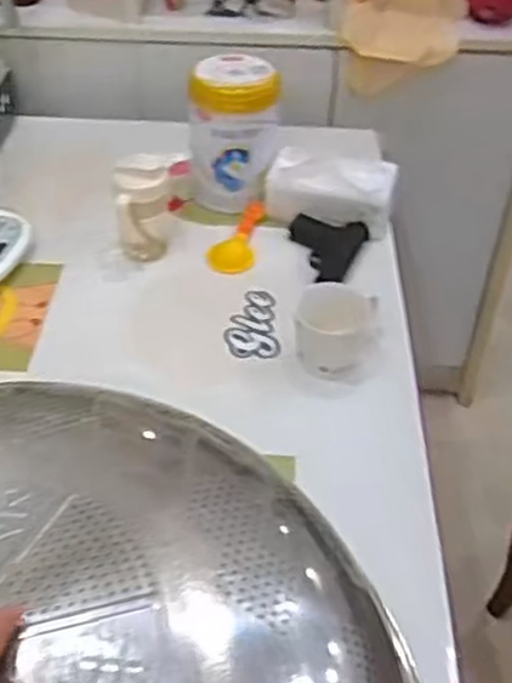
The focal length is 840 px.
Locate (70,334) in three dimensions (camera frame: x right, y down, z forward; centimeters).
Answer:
(-22.4, -1.1, 100.4)

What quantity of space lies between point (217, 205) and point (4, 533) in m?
0.704

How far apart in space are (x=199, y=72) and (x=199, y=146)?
0.103 meters

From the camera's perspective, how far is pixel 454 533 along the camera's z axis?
1.786 m

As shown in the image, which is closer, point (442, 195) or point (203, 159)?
point (203, 159)

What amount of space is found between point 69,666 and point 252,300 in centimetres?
60.1

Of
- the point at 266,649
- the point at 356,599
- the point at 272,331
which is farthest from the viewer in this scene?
the point at 272,331

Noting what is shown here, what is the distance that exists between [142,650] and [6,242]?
26.53 inches

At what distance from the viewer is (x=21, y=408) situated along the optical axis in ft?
2.445

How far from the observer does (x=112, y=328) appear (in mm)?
1019

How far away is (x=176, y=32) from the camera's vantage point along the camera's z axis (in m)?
1.433

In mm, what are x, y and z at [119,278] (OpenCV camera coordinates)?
(-179, -85, 1085)

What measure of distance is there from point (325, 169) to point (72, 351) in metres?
0.453

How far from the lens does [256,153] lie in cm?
116.1

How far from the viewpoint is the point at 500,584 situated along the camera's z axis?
5.369 feet

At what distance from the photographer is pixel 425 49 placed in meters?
1.374

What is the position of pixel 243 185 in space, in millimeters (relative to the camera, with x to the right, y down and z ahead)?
(-19, -226, 1184)

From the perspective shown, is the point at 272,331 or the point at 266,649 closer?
the point at 266,649

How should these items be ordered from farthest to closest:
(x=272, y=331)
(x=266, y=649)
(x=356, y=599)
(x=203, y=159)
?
(x=203, y=159) > (x=272, y=331) > (x=356, y=599) > (x=266, y=649)

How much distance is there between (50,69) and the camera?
1.456 metres

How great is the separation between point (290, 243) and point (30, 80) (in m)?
0.650

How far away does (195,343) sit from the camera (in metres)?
1.013
